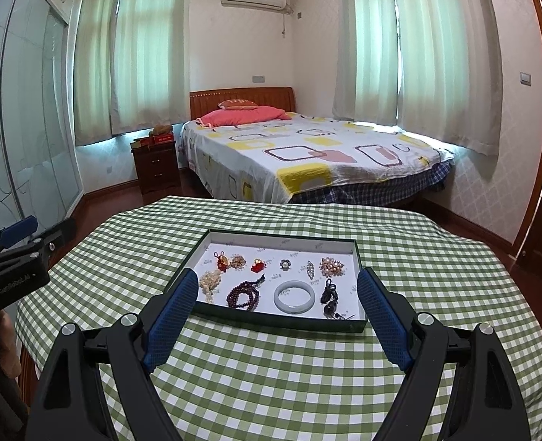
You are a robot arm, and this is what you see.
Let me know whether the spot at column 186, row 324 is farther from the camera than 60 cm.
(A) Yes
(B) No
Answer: B
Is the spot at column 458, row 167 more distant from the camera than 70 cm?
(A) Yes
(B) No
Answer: A
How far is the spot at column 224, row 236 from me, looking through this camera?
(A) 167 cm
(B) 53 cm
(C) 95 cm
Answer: B
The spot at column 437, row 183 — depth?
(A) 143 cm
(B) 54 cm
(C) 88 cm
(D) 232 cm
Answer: A
